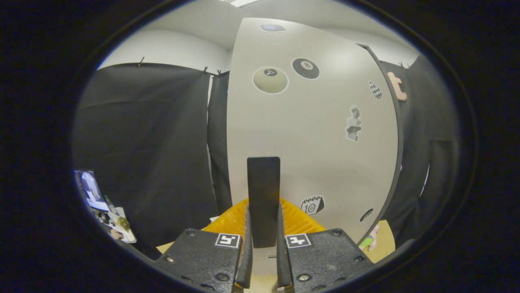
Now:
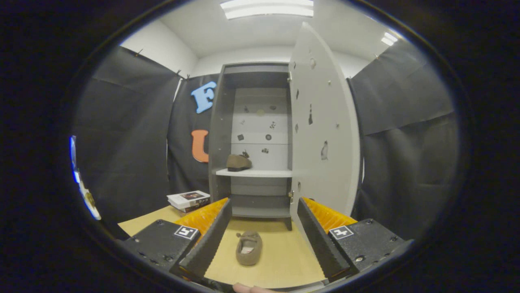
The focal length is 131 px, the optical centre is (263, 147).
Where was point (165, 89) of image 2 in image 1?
[195, 90]
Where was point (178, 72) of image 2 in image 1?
[205, 69]
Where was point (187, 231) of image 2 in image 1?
on the gripper
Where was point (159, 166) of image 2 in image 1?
[202, 178]
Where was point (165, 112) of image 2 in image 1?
[200, 117]
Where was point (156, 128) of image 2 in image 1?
[191, 137]
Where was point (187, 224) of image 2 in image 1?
on the gripper
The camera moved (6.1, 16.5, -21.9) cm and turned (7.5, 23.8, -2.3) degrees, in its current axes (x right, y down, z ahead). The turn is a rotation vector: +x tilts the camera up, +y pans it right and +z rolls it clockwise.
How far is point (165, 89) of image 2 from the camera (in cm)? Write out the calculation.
Same point in image 1: (195, 90)
Lens distortion: too large to triangulate
Estimated depth ~ 82.7 cm
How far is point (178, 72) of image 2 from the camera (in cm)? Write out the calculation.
Same point in image 1: (205, 69)
Lens distortion: too large to triangulate
Estimated depth ~ 91.4 cm
